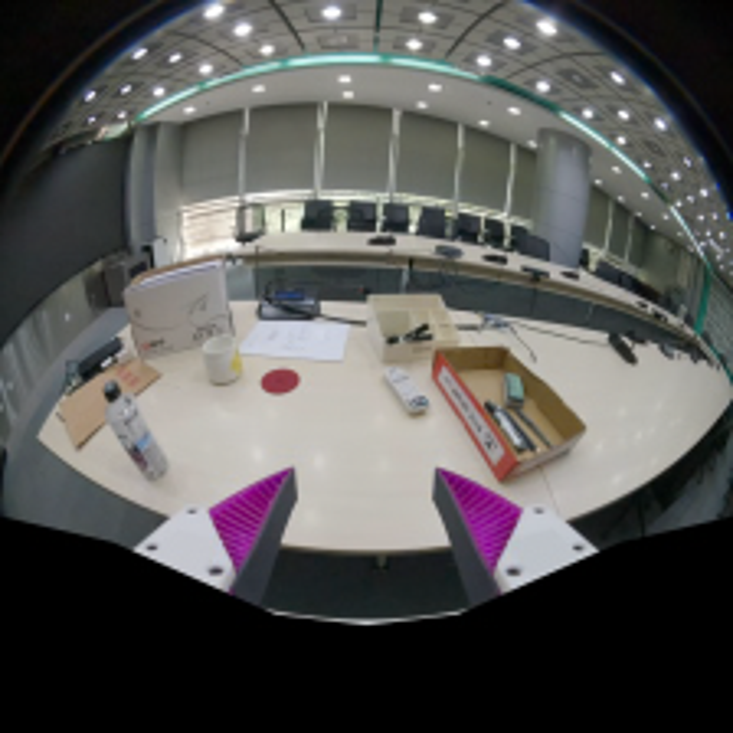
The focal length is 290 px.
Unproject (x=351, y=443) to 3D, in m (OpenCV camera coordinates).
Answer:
(-0.030, 0.140, 0.499)

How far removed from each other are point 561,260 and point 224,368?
4791 millimetres

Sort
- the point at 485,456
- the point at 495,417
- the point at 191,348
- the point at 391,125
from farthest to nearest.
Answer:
the point at 391,125, the point at 191,348, the point at 495,417, the point at 485,456

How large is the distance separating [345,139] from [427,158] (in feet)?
5.198

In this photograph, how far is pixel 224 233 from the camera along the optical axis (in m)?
4.495

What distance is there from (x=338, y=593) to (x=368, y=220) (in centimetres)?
497.0

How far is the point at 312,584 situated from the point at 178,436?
93.4 cm

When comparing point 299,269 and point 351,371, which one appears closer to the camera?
point 351,371

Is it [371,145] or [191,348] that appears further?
[371,145]

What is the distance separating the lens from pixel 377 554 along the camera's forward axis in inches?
13.38

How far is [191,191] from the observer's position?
12.434 feet

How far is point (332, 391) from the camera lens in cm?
61.9

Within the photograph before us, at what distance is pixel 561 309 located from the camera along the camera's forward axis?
262.1 cm

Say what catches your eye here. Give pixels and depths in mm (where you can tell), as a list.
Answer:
- big round table (361, 459): 471 mm
- white cup (224, 361): 574 mm
- clear bottle (132, 427)
- small red disc (279, 381): 633 mm
- open cardboard box (508, 410): 590 mm

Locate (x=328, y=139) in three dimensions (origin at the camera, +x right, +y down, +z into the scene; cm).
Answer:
(-70.1, -401.0, 383.7)

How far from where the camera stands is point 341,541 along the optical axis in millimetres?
341

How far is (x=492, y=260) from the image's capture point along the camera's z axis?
2.036 m

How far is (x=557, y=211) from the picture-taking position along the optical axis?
317.8 centimetres
